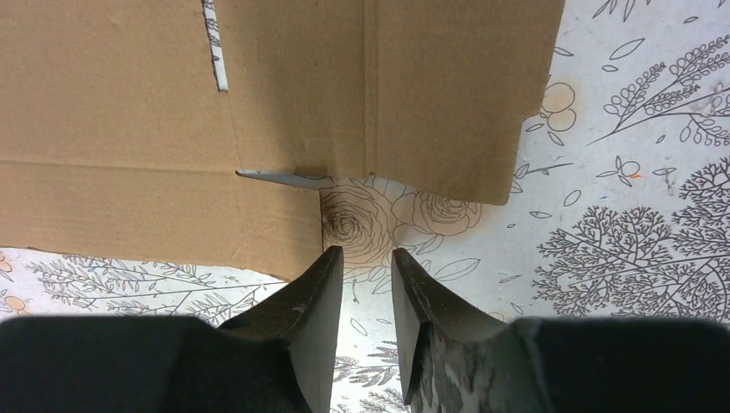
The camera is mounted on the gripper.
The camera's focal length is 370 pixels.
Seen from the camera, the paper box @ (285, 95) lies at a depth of 13 centimetres.
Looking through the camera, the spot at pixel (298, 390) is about 6 centimetres away.
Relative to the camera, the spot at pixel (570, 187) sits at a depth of 13 centimetres.
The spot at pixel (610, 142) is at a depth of 12 centimetres.
